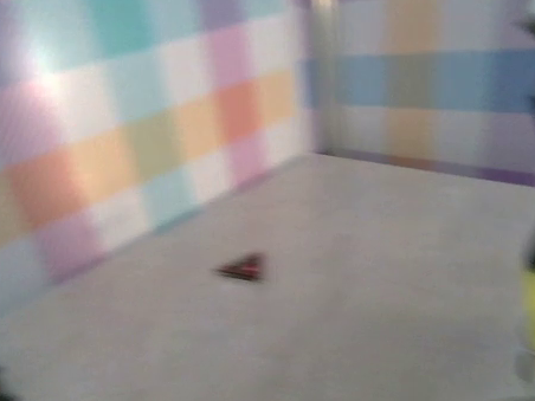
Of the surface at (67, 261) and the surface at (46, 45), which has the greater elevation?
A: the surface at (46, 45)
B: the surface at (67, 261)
A: the surface at (46, 45)
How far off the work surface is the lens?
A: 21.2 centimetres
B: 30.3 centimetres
B: 30.3 centimetres
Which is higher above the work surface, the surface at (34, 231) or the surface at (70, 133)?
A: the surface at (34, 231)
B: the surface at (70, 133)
B: the surface at (70, 133)
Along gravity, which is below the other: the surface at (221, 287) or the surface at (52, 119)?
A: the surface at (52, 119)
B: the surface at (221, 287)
B: the surface at (221, 287)
